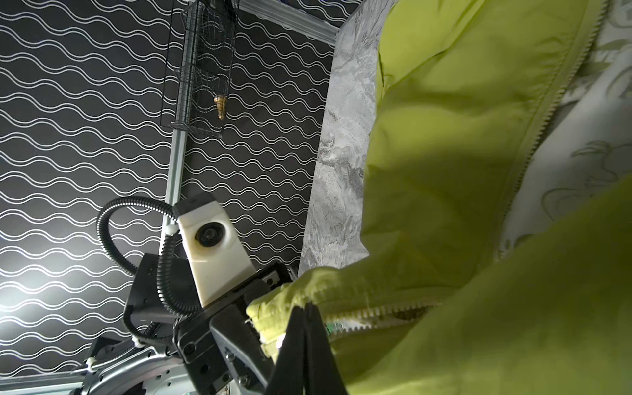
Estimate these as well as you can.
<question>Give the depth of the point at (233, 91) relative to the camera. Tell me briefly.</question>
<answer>Depth: 64.6 centimeters.</answer>
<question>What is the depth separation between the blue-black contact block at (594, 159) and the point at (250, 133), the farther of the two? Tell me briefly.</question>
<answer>I can't see the blue-black contact block here.</answer>
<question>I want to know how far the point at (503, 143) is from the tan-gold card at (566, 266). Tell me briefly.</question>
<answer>There isn't a tan-gold card in this view.</answer>
